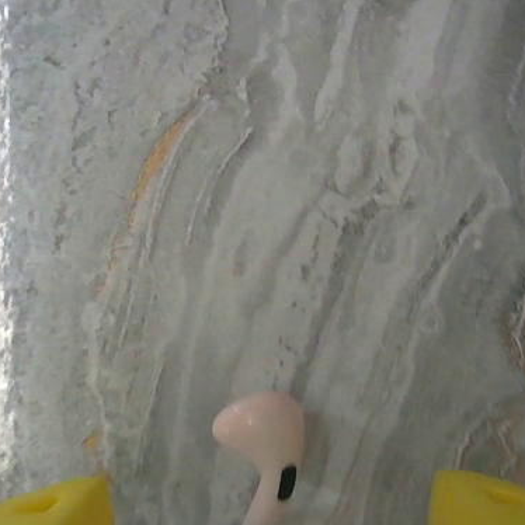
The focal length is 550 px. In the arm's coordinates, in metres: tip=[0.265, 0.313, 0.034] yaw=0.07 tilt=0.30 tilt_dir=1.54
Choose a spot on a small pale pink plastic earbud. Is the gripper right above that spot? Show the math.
Small pale pink plastic earbud: at (263, 459)
Where the gripper would land: (269, 488)
Error right in the image ≈ -0.001 m
Error up in the image ≈ 0.005 m
Image right, in the arm's axes = (cos(yaw), sin(yaw)) = (cos(0.07), sin(0.07)) = (0.998, 0.070)
Image up, in the arm's axes = (-sin(yaw), cos(yaw)) = (-0.070, 0.998)
Move = error right × image right + error up × image up = -0.001 × (0.998, 0.070) + 0.005 × (-0.070, 0.998) = (-0.001, 0.005) m
Target = tip + move = (0.265, 0.313) + (-0.001, 0.005) = (0.264, 0.318) m
Distance to move = √((-0.001)² + 0.005²) = 0.005 m
Lined up (within 0.02 m)? 0.005 < 0.02, so yes
